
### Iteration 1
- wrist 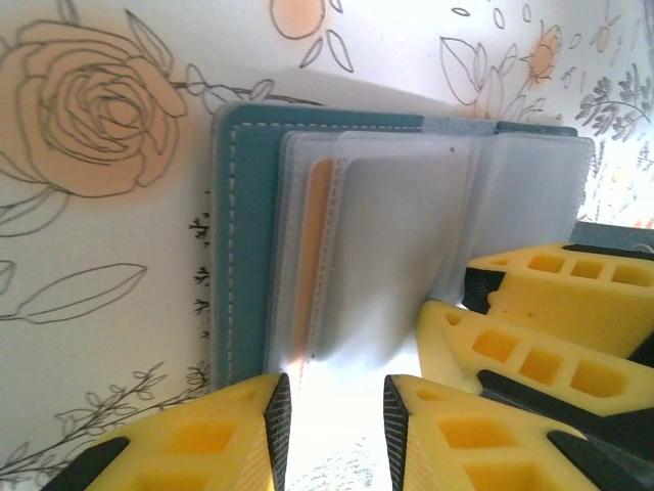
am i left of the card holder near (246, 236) no

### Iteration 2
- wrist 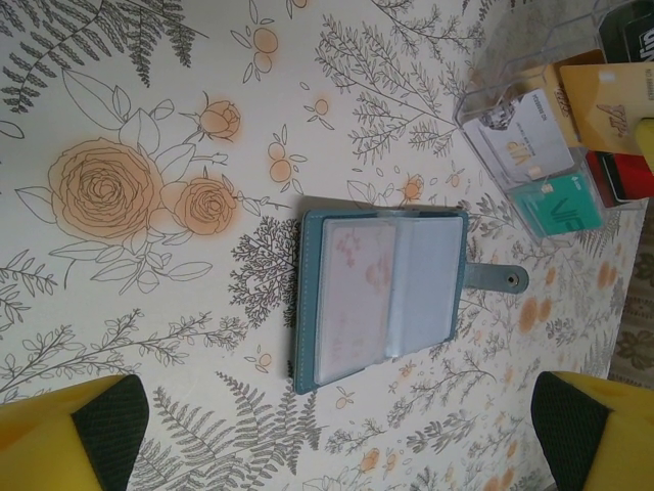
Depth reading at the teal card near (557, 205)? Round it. 35 centimetres
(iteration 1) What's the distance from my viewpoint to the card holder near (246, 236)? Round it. 8 centimetres
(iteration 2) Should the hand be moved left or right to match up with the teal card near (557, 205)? right
